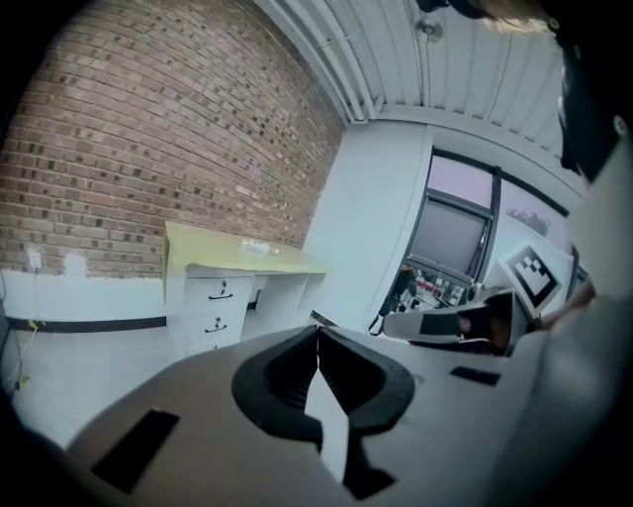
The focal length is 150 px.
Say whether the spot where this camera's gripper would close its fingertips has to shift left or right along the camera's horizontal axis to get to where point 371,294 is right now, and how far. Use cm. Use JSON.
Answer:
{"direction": "right", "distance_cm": 58.1}

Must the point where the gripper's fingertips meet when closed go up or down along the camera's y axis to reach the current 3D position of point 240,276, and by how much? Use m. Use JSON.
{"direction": "down", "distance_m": 0.054}

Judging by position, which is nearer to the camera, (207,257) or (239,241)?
(207,257)

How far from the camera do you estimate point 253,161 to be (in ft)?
3.293

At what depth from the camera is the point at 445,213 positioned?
142.3 centimetres

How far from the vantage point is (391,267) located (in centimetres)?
142.6

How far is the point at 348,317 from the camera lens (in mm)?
1576

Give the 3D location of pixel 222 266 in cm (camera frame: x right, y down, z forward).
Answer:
(-32.7, 4.5, 47.6)

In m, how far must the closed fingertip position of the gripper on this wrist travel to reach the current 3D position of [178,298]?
0.626

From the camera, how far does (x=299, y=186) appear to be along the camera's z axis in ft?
4.941

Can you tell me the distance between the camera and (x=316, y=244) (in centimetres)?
183.8

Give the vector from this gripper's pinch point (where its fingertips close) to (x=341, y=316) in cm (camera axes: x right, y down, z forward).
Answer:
(29.0, 65.6, 150.3)

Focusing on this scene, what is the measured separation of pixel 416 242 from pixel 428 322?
1820mm

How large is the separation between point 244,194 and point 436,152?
92.89 inches

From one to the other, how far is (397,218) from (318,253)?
3.166 feet

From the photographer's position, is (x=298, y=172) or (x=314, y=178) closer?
(x=298, y=172)

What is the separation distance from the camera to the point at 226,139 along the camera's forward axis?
30.35 inches

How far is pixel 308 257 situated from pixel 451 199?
1.788 meters

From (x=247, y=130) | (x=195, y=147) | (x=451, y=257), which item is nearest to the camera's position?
(x=195, y=147)

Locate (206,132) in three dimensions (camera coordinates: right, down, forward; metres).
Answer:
(-0.673, -0.752, 0.647)

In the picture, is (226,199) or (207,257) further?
(226,199)

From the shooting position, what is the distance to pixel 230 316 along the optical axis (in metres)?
0.675

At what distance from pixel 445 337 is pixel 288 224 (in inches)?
62.54

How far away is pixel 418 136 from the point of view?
1.320m

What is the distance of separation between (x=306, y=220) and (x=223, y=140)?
1.214 m

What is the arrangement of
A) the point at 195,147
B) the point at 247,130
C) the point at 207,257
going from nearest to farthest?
the point at 207,257 → the point at 195,147 → the point at 247,130

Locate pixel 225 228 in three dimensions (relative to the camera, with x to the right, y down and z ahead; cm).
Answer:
(-68.2, -19.4, 102.4)
